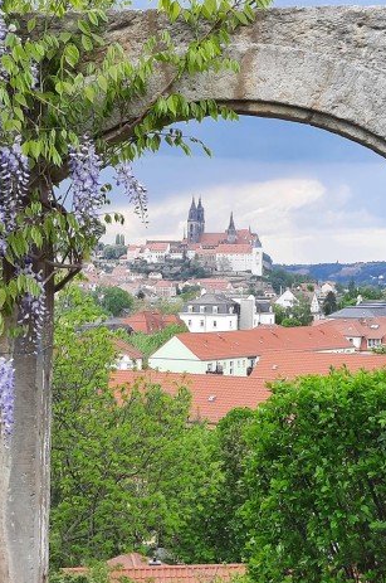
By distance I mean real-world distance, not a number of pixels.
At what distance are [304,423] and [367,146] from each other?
9.27 ft

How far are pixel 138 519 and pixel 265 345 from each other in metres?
44.3

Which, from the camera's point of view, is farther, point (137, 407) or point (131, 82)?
point (137, 407)

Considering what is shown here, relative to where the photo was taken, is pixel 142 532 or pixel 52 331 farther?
pixel 142 532

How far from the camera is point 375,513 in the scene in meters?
5.77

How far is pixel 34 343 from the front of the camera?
144 inches

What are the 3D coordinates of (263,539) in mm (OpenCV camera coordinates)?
(483, 1699, 6229)

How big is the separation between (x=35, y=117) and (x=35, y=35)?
321mm

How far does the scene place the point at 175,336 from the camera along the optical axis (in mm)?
52514

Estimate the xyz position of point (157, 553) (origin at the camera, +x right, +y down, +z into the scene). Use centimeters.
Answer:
(-72, 534, 1856)

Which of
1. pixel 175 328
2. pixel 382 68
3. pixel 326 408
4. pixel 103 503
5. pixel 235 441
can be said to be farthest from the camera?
pixel 175 328

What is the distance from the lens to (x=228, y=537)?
19.4 meters

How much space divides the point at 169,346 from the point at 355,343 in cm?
2057

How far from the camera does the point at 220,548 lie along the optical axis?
19256 mm

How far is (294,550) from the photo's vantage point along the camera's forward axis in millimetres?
6062

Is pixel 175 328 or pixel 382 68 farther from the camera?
pixel 175 328

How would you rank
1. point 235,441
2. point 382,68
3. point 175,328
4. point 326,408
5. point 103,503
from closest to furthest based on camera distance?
point 382,68, point 326,408, point 103,503, point 235,441, point 175,328

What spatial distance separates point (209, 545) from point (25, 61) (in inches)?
674

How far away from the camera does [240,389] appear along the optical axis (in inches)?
1304

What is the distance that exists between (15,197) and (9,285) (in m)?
0.34

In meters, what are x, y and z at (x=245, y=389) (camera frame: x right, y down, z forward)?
(1.92, 3.56, 32.99)

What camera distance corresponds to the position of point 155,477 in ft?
49.8

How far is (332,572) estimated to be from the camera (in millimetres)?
5847
